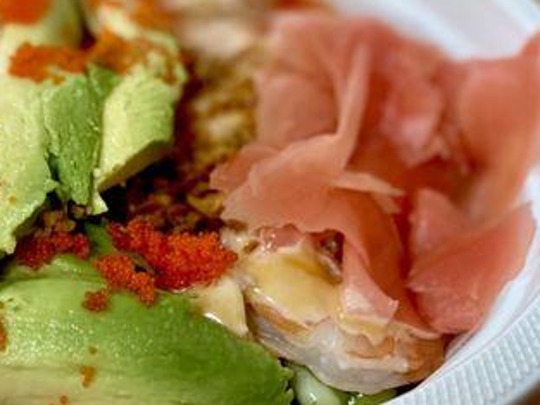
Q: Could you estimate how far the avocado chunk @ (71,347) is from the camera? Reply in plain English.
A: I'd estimate 0.217 m.
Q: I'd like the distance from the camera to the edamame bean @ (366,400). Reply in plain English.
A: It's roughly 0.229 m from the lens.
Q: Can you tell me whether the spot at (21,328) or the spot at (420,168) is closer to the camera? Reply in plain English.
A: The spot at (21,328) is nearer the lens.
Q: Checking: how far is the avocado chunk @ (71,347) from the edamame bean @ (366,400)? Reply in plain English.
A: Best guess: 0.051 m.
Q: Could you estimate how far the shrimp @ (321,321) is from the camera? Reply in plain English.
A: That's 0.230 m.
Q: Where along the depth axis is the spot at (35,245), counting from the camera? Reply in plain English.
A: 0.229 m, roughly.
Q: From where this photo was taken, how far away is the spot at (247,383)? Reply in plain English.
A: Maybe 0.221 m.
